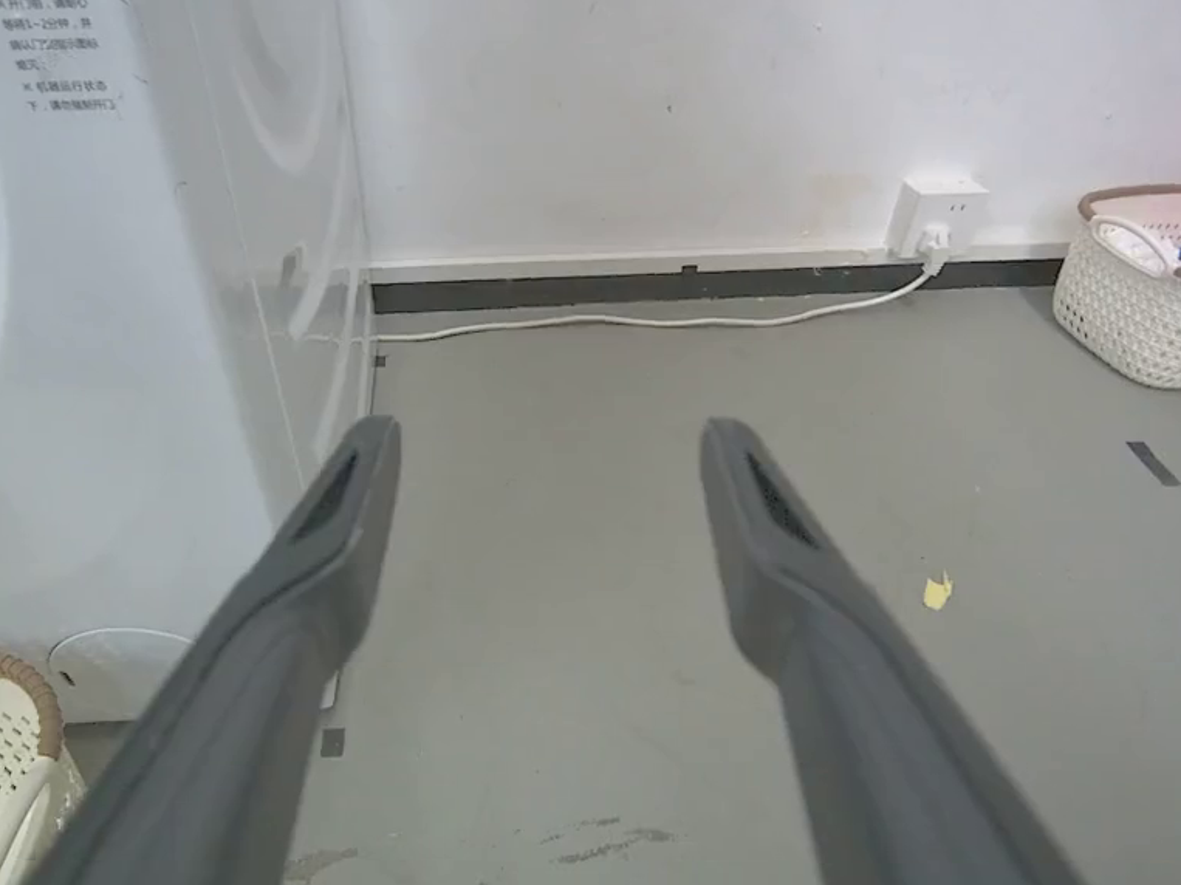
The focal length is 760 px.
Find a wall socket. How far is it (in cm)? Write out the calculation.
Position in the image: (946, 203)
Edge pixels: (892, 218), (986, 218)
Span in the image = 986 − 892 = 94 px
Actual span ≈ 11.3 cm
Distance from the camera = focal length × actual span / span in the image = 760 × 11.3 / 94 = 91.4 cm
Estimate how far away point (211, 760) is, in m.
0.062
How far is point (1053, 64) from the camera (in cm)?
82.6
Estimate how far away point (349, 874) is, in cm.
47.7
